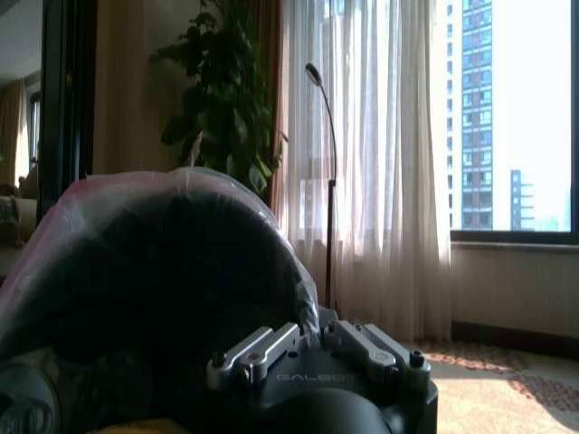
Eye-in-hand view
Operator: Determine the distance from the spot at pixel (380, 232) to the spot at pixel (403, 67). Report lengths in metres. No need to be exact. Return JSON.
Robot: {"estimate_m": 0.9}
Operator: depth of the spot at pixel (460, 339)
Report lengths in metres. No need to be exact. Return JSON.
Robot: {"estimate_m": 1.9}
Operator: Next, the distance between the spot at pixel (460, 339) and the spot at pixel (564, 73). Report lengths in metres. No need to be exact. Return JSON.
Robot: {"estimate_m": 1.4}
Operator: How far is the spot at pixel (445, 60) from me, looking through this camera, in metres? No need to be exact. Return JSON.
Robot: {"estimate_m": 2.1}
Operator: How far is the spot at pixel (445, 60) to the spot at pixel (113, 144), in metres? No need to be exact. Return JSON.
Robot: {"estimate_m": 2.3}
